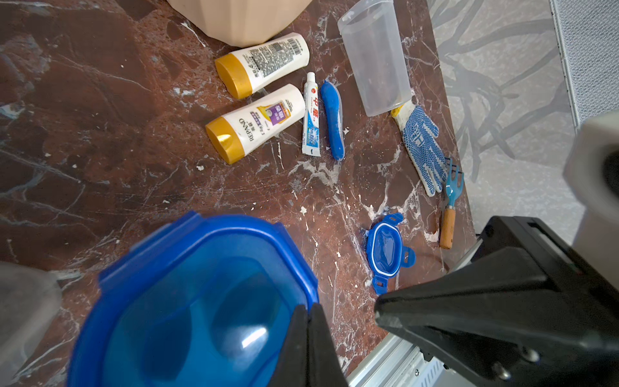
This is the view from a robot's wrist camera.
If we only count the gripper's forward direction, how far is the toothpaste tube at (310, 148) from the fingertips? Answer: Approx. 0.222 metres
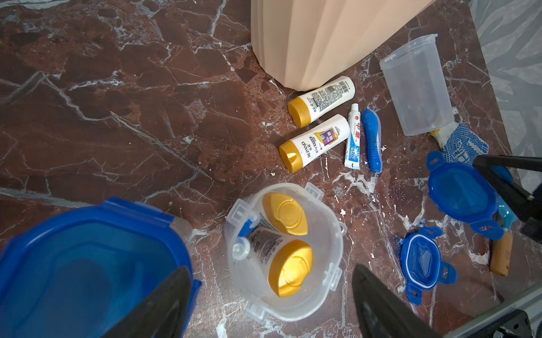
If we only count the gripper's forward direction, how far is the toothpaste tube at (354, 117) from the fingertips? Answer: Approx. 0.257 metres
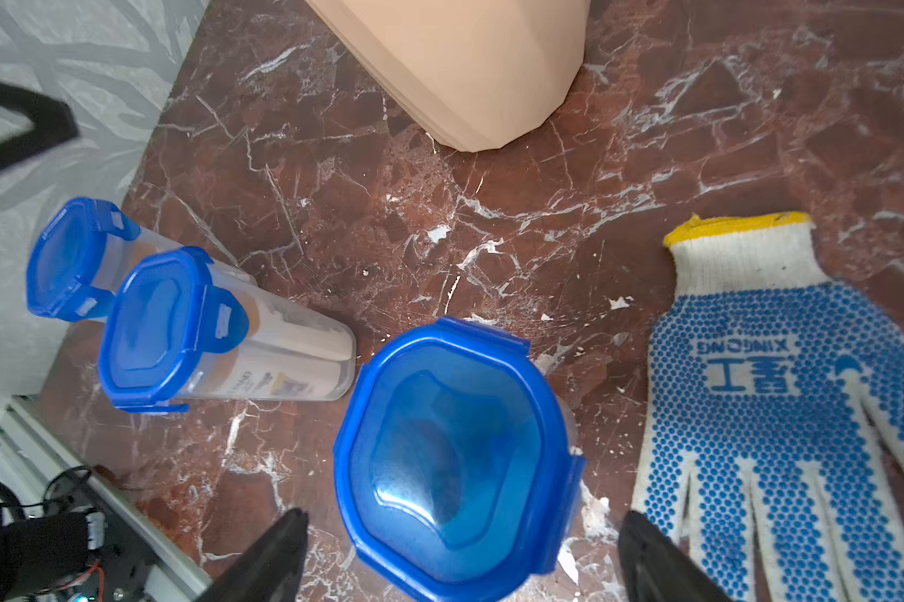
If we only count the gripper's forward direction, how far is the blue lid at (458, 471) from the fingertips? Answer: Approx. 0.023 metres
